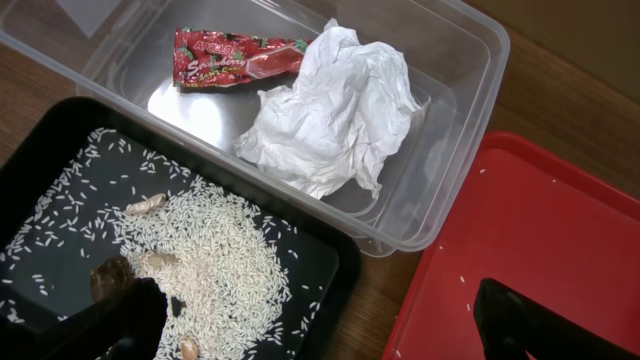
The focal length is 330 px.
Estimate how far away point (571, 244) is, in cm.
32.2
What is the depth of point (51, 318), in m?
0.250
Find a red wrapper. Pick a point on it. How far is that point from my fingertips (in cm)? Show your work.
Where the fingertips would meet: at (317, 295), depth ~ 9.5 cm
Red wrapper: at (221, 59), depth ~ 30.1 cm
Ahead = object depth - fingertip depth = 30.1 - 9.5 = 20.6 cm
Right of the fingertips ~ -9.1 cm
Down from the fingertips ~ -14.7 cm
Straight-line distance = sqrt(ahead**2 + right**2 + down**2) = sqrt(20.6**2 + (-9.1)**2 + (-14.7)**2) = 26.9 cm
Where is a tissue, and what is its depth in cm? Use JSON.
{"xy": [325, 134], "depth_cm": 26.6}
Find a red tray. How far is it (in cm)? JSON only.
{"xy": [541, 231], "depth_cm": 32.0}
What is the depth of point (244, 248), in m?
0.280
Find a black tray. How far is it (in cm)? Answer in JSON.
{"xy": [325, 269], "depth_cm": 28.6}
